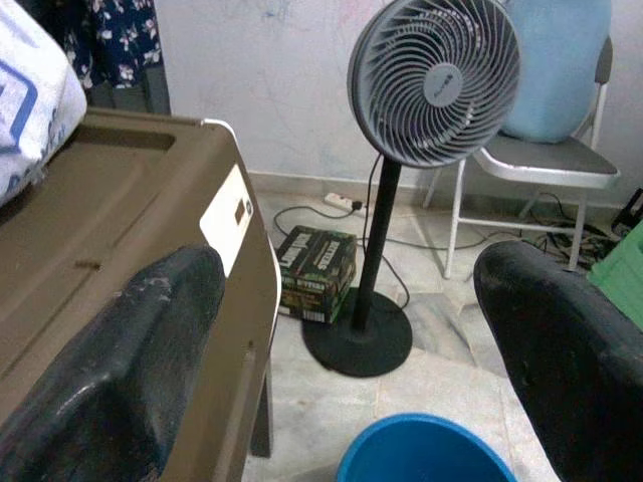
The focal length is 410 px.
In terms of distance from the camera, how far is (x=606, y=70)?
1162mm

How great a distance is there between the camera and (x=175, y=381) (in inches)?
2.90

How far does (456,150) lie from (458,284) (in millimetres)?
658

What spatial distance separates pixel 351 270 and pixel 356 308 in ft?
0.461

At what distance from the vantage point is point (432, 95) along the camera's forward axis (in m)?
0.598

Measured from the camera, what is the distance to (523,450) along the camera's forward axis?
0.859 m

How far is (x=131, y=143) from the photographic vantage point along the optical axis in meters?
0.337

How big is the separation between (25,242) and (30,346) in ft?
0.324

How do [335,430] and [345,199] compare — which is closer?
[335,430]

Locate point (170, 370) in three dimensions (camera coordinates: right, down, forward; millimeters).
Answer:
(-27, 22, 71)

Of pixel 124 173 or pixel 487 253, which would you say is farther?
pixel 124 173

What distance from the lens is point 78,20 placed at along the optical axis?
783 mm

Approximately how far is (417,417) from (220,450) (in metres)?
0.450

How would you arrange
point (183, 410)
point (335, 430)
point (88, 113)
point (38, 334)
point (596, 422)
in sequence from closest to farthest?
1. point (596, 422)
2. point (183, 410)
3. point (38, 334)
4. point (88, 113)
5. point (335, 430)

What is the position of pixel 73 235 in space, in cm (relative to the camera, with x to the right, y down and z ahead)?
(-15.1, -0.5, 24.7)

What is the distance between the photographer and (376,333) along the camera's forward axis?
1031 mm

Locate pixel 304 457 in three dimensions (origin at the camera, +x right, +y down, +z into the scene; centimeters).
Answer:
(-3.7, 43.1, 82.1)

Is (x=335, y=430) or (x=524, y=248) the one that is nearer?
(x=524, y=248)

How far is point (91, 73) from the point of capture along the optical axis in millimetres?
848

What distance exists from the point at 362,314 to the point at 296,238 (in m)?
0.272

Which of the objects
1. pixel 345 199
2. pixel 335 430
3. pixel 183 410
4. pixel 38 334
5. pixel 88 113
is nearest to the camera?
pixel 183 410

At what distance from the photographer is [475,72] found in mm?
605

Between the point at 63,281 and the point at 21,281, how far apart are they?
34mm
